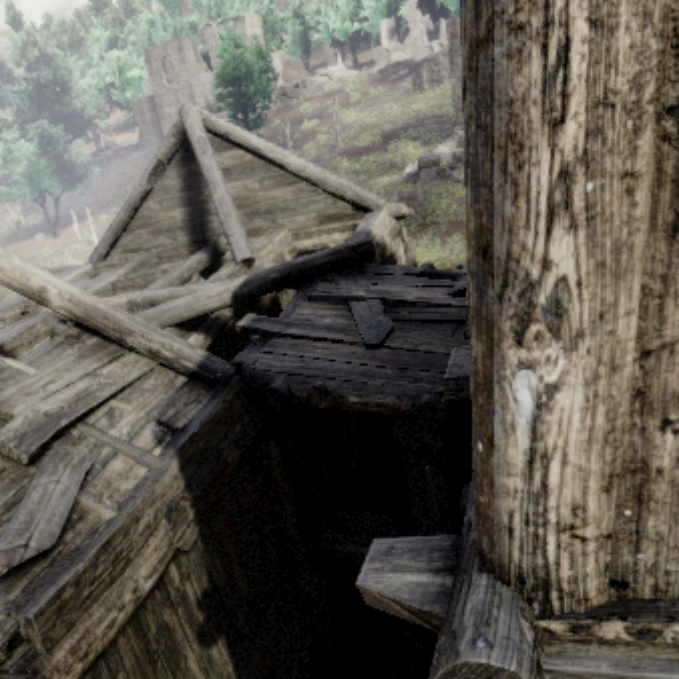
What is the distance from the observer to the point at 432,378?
8.25 meters

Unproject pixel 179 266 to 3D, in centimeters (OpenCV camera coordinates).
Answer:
(-379, -166, 1517)

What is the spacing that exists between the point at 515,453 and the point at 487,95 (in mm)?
852

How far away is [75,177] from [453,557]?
6545 cm

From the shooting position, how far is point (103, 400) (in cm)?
700

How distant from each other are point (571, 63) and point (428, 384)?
6775mm

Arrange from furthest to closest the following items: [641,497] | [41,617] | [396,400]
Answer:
[396,400] > [41,617] > [641,497]

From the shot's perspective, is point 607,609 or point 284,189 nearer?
point 607,609

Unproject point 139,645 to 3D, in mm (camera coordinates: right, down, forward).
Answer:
(-1927, 2956, 5633)

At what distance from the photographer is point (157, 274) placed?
1554 centimetres

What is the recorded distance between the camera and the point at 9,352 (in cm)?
1251

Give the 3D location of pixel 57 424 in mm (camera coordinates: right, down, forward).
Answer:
(-2925, 867, 6272)

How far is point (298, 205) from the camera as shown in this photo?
16823 millimetres

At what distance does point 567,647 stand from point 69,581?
4447mm

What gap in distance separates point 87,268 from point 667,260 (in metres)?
18.8

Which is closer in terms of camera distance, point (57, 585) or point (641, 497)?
point (641, 497)

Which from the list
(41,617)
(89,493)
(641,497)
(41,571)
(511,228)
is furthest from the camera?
(89,493)

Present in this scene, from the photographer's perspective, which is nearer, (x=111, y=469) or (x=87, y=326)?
(x=111, y=469)

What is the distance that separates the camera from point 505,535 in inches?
72.7

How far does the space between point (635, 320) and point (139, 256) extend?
18053 millimetres

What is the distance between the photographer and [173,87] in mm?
83593

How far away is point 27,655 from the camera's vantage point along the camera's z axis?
14.8 ft

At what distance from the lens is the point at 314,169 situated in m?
16.3
